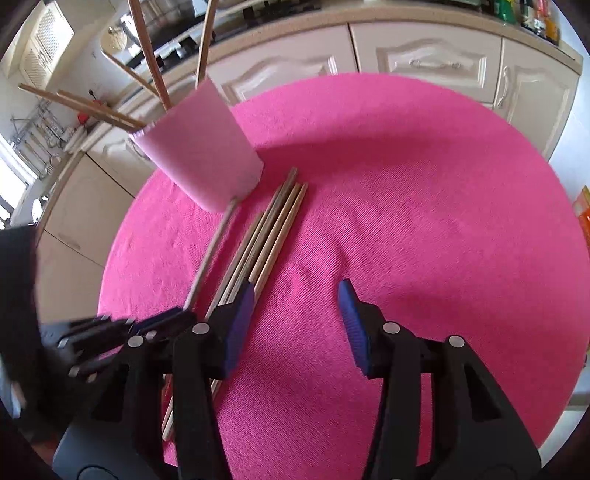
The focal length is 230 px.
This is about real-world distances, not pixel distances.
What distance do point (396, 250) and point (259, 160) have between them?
0.480ft

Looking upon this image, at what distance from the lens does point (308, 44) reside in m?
0.379

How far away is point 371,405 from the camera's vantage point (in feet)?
0.310

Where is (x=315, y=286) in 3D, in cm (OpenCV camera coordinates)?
(1.3, 3.8, 14.3)

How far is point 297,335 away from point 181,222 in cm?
16.6

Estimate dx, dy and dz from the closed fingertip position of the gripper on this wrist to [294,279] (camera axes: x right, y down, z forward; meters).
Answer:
(-0.002, -0.002, 0.021)

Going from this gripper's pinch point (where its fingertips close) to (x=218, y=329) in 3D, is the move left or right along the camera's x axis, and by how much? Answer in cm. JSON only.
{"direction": "left", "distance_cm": 3.1}

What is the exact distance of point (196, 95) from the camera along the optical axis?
0.126 meters

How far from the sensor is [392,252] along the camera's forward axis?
138 mm

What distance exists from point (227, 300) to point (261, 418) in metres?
0.089

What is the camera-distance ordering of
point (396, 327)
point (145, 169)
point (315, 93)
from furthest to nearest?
point (145, 169) > point (315, 93) > point (396, 327)

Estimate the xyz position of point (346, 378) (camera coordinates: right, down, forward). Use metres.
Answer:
(0.029, 0.087, 0.108)

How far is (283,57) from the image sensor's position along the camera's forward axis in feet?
1.361

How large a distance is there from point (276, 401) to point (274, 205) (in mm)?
147

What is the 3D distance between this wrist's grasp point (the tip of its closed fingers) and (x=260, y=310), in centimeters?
3.6

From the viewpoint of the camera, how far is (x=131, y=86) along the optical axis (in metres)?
0.921

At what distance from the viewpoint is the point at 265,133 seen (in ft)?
0.810

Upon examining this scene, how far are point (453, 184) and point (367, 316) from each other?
132mm

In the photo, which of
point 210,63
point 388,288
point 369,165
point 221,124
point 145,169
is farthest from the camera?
point 145,169

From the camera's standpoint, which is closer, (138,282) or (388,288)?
(388,288)

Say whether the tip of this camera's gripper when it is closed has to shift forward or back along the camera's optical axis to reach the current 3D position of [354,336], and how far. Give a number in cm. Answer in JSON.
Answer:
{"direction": "back", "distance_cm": 4.3}

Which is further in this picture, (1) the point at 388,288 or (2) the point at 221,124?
(2) the point at 221,124

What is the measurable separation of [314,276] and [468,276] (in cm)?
10.4

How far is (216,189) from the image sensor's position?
18.3 centimetres

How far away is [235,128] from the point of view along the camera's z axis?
16.9 centimetres

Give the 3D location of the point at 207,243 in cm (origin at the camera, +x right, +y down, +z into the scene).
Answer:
(-7.8, 1.4, 18.9)
